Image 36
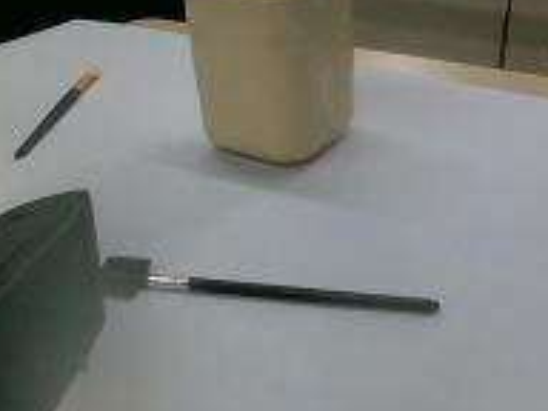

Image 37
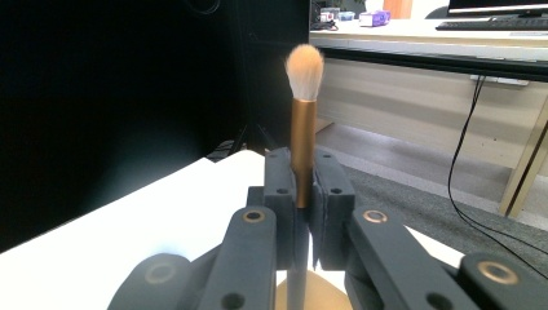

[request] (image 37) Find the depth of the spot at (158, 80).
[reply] The depth is 121 centimeters.
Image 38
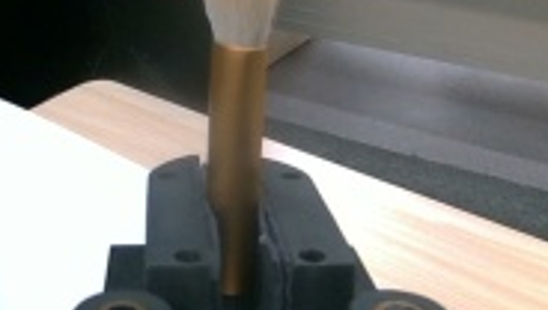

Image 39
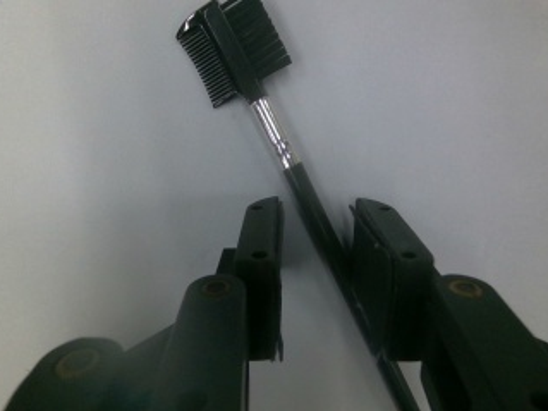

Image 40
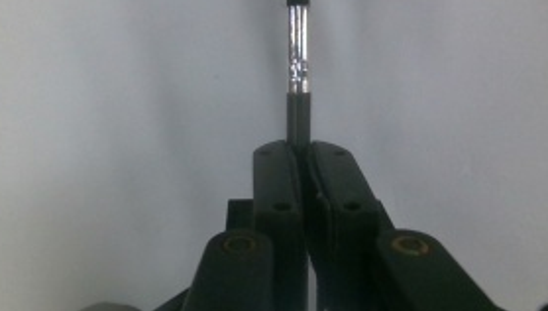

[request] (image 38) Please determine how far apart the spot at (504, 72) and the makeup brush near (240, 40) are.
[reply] I'd say 141 centimeters.
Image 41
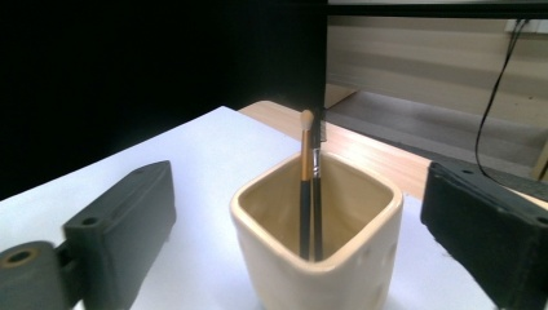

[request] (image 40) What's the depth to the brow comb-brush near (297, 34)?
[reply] Somewhere near 9 centimeters.
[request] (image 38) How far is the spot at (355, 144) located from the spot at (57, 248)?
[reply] My estimate is 138 centimeters.
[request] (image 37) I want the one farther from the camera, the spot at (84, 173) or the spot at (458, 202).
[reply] Looks like the spot at (458, 202).
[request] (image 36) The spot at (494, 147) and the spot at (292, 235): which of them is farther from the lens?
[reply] The more distant is the spot at (494, 147).
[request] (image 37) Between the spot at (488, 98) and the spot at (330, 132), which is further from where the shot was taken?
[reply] Probably the spot at (330, 132).
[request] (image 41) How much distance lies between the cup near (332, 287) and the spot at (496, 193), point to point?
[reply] The distance is about 9 centimeters.
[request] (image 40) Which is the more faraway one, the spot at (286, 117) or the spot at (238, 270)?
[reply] It would be the spot at (286, 117).
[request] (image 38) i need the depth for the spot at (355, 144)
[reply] Roughly 168 centimeters from the viewpoint.
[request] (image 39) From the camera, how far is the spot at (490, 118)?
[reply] Estimated at 10 centimeters.
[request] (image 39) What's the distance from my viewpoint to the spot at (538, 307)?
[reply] 11 centimeters, roughly.
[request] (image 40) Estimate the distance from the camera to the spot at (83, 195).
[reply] 14 centimeters from the camera.
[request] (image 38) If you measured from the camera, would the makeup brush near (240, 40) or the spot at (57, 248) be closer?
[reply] I'd say the makeup brush near (240, 40).
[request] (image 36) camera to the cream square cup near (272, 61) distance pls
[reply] I'd estimate 35 centimeters.
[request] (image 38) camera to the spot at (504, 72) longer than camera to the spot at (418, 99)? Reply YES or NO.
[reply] NO
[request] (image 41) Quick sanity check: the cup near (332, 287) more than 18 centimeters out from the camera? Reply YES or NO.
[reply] NO
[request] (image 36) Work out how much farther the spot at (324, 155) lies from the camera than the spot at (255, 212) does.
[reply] Estimated 5 centimeters.
